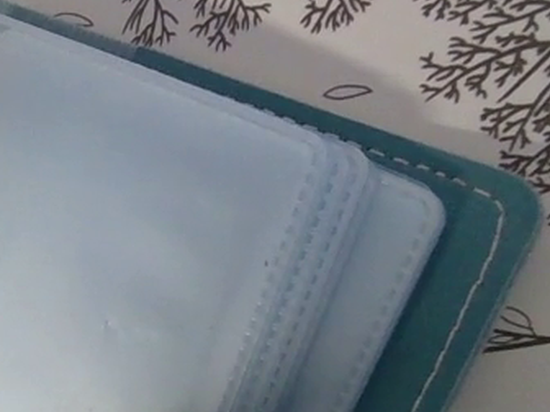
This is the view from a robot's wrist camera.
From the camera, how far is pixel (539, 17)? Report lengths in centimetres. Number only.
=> 9.0
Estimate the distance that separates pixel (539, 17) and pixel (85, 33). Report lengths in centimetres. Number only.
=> 6.2
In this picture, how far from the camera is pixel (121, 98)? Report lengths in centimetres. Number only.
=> 9.0
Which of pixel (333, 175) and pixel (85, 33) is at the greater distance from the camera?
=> pixel (85, 33)
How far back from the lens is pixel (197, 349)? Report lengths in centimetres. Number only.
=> 8.7
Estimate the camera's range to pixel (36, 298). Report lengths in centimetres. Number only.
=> 9.3
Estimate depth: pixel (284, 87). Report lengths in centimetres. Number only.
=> 9.9
